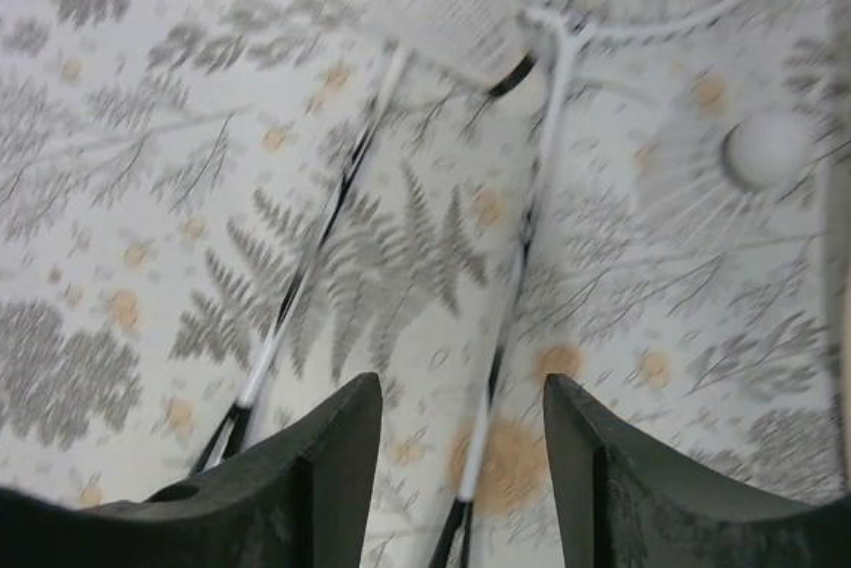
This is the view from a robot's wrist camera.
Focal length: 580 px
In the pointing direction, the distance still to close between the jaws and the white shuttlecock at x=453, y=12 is 0.21 m.
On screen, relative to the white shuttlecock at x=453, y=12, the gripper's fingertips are lower.
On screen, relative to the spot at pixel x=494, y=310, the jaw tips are lower.
